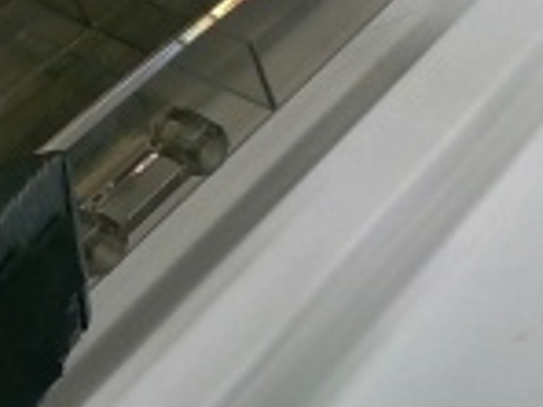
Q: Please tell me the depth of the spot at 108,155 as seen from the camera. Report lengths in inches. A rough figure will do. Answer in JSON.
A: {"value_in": 6}
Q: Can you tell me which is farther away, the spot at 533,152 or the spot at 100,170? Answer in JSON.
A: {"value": "spot at 533,152"}
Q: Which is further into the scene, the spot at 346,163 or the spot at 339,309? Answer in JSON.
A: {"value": "spot at 346,163"}
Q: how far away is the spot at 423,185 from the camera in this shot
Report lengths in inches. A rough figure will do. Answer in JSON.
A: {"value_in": 7}
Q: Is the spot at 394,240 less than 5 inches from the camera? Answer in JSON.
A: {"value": false}
